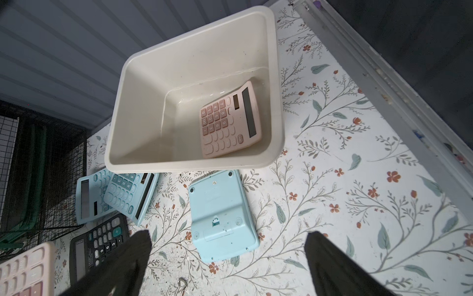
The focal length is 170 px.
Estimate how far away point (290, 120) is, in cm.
33.0
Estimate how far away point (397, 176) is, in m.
0.25
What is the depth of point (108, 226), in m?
0.42
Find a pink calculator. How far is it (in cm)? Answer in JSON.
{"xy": [230, 123], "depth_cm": 34.5}
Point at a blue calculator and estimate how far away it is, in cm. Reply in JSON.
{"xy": [91, 207], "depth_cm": 44.0}
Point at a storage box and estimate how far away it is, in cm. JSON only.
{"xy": [178, 75], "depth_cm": 36.0}
